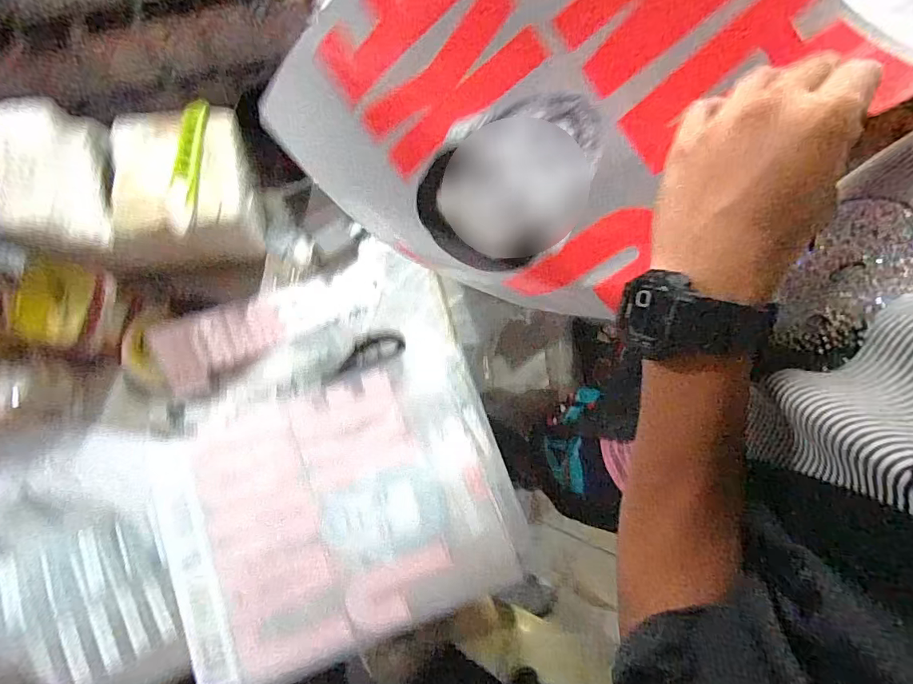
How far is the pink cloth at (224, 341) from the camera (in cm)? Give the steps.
Edges: (149, 368), (284, 328)
Actual span ≈ 17.1 cm
Span in pixels = √((284 - 149)² + (368 - 328)²) = 141 px
Focal length ≈ 470 px
Distance from the camera = focal length × actual span / span in pixels = 470 × 17.1 / 141 = 57.0 cm
